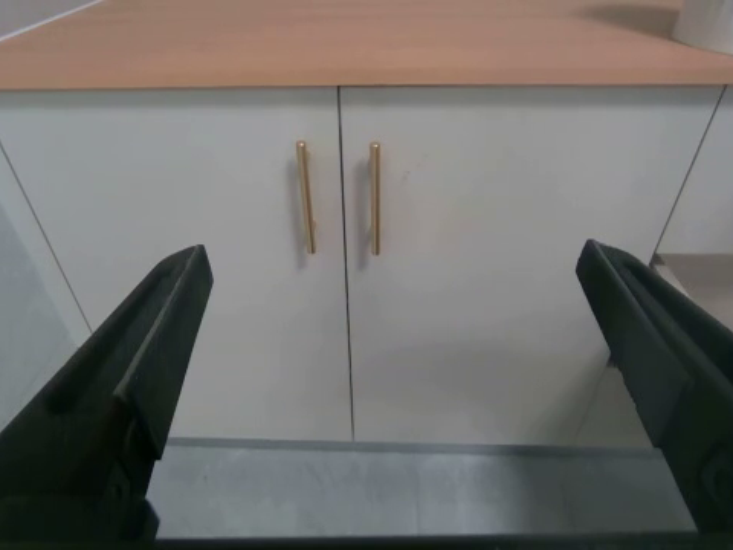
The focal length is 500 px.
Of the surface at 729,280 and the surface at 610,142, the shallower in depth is the surface at 610,142.
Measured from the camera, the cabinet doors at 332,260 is 66.5 cm away.
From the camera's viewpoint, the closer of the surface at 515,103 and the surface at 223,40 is the surface at 515,103.
